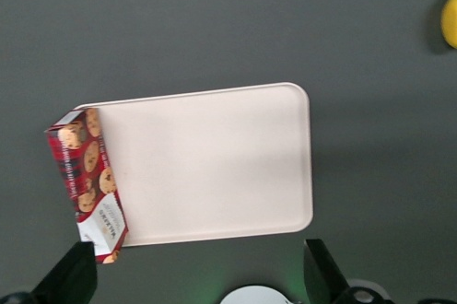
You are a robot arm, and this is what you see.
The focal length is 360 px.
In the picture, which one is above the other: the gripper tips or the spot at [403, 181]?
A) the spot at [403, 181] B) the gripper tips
A) the spot at [403, 181]
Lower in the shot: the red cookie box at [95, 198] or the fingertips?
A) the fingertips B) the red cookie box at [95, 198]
A) the fingertips
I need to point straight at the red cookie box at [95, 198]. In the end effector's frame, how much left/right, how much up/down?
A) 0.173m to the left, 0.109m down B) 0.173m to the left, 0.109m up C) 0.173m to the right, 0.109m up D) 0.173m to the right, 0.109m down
A) 0.173m to the left, 0.109m down
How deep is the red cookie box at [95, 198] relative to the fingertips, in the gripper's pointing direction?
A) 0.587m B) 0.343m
B) 0.343m
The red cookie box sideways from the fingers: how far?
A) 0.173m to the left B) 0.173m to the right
A) 0.173m to the left
